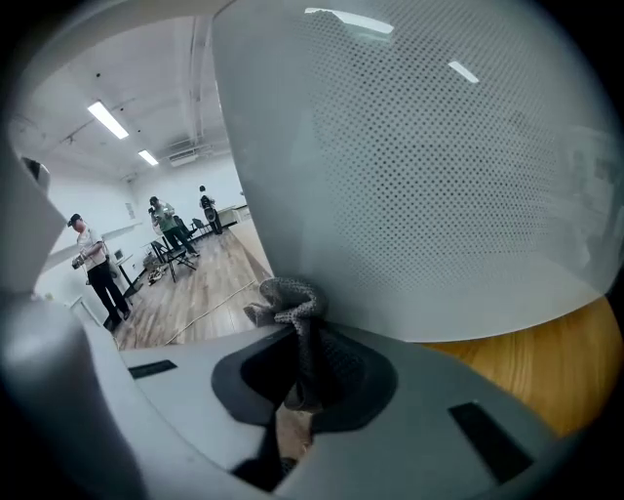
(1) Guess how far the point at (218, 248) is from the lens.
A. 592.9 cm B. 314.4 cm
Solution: B
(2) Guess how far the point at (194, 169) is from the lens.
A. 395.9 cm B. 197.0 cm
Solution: A
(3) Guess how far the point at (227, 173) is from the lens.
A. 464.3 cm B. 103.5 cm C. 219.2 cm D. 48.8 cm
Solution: A
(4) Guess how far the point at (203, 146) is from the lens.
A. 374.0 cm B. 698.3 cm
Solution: A
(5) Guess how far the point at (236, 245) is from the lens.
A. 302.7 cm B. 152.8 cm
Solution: A
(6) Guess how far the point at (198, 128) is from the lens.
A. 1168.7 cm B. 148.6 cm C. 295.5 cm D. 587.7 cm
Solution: C
